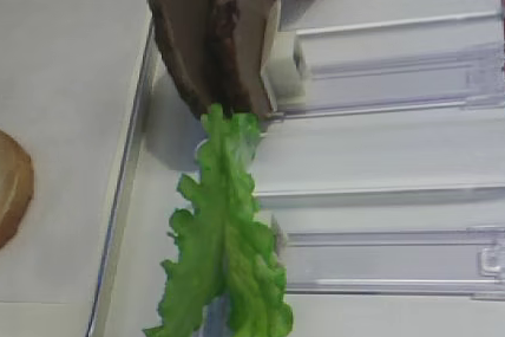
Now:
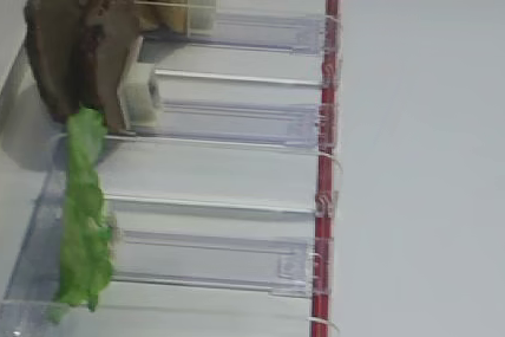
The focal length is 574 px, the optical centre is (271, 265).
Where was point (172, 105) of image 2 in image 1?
[322, 72]
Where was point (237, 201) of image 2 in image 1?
[415, 182]
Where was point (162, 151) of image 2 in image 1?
[317, 131]
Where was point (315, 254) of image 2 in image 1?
out of view
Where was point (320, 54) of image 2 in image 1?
out of view
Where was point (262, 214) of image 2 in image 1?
[448, 195]
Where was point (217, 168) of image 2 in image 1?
[385, 143]
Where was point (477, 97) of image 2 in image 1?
out of view
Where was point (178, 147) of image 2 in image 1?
[335, 123]
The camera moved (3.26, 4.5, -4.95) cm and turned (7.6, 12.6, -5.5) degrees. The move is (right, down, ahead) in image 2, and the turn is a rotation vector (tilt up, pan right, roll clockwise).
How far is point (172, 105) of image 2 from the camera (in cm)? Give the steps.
In image 1: (322, 72)
Lens distortion: small
With the camera's turn undone = (322, 72) rotated by (-7.6, -12.6, 5.5) degrees = (210, 153)
Disparity in y = 153 - 105 = 48 px
Pixels from centre = 153 - 265 = -112 px
Depth = (focal length * move down - pixels from centre * move ahead) / disparity = (574 * 4.5 - (-112) * (-4.95)) / 48 = (2583 - 554.4) / 48 = 2028.6 / 48 = 42.3 cm
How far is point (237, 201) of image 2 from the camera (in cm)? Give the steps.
In image 1: (415, 182)
Lens distortion: small
With the camera's turn undone = (415, 182) rotated by (-7.6, -12.6, 5.5) degrees = (289, 268)
Disparity in y = 268 - 201 = 67 px
Pixels from centre = 268 - 265 = 3 px
Depth = (focal length * move down - pixels from centre * move ahead) / disparity = (574 * 4.5 - 3 * (-4.95)) / 67 = (2583 - (-14.85)) / 67 = 2597.85 / 67 = 38.8 cm
